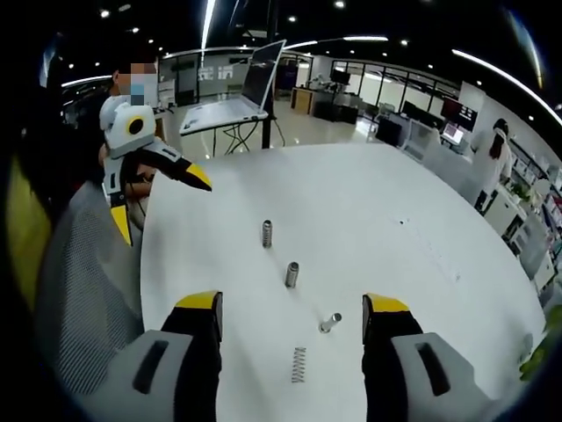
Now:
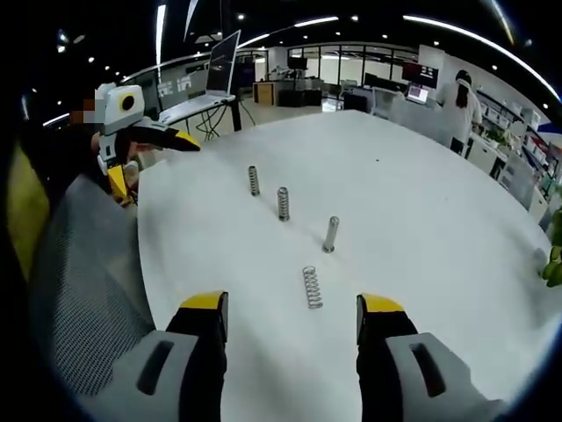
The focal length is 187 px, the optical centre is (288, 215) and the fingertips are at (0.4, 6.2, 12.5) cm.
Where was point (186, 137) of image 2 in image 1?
[197, 174]
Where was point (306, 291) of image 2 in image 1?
[292, 364]
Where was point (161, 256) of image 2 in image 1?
[162, 279]
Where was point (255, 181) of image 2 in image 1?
[269, 236]
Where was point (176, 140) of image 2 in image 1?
[187, 175]
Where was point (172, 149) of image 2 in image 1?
[182, 182]
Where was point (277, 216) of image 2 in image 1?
[283, 280]
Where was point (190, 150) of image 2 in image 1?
[201, 188]
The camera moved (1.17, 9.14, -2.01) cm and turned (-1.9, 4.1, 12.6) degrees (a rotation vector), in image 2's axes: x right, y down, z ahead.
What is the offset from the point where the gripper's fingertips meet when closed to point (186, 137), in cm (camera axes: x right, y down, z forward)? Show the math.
Match in image 1: (197, 174)
Lens distortion: too large to triangulate
Depth ≈ 23.6 cm
Right of the camera ≈ -15.6 cm
Down from the camera ≈ -11.8 cm
Offset = (right, down, depth) - fingertips = (-15.6, -11.8, 23.6) - (0.4, 6.2, 12.5) = (-16.0, -18.0, 11.1) cm
Would closing now pinch that exact spot? no
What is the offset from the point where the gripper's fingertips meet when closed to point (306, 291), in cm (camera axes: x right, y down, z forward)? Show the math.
Match in image 1: (292, 364)
Lens distortion: too large to triangulate
Depth ≈ 21.0 cm
Right of the camera ≈ 2.1 cm
Down from the camera ≈ 9.2 cm
Offset = (right, down, depth) - fingertips = (2.1, 9.2, 21.0) - (0.4, 6.2, 12.5) = (1.7, 3.0, 8.5) cm
Would closing now pinch that exact spot? no
